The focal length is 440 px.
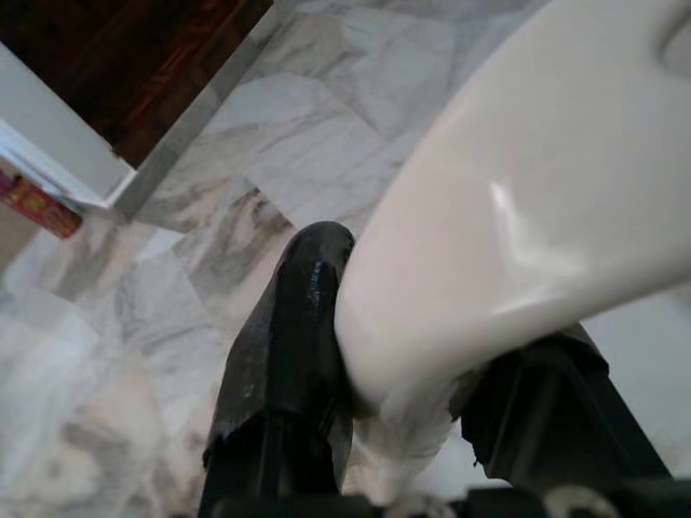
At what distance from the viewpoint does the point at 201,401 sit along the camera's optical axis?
3.091ft

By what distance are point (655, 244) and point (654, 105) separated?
1.6 cm

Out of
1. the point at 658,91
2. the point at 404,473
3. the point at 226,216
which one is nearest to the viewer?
the point at 658,91

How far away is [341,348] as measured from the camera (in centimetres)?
6.2

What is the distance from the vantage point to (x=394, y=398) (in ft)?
0.20

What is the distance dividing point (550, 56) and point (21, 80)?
1.37m

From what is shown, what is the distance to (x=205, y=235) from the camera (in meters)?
1.22

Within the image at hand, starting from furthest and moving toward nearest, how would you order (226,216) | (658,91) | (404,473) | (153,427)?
(226,216)
(153,427)
(404,473)
(658,91)

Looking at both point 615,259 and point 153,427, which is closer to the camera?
point 615,259

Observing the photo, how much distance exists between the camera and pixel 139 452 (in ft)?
3.06

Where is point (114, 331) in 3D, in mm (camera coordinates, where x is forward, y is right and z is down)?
(1149, -607, 206)

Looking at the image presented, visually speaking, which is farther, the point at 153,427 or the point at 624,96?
the point at 153,427

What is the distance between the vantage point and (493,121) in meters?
0.06

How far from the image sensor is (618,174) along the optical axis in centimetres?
5.2

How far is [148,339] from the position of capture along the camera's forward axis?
1089 millimetres

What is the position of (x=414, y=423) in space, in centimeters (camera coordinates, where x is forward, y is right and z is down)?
(6.6, 1.0, 2.6)

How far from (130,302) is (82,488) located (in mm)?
447

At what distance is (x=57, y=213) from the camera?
1.42 m

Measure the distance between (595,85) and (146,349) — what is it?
1174 millimetres

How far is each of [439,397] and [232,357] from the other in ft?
0.10

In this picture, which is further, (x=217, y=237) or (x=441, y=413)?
(x=217, y=237)

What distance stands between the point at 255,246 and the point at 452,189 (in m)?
1.08

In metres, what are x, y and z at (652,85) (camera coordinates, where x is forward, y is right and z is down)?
(0.052, 0.036, -0.020)
